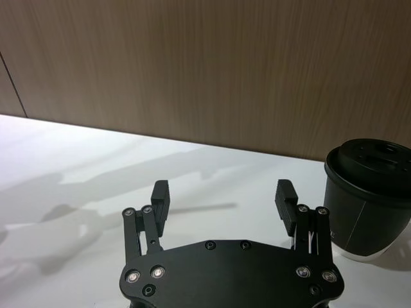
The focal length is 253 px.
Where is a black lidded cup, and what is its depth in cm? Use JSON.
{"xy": [371, 192], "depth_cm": 20.0}
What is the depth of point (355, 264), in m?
0.25
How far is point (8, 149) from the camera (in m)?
0.48
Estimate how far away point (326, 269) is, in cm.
11.0
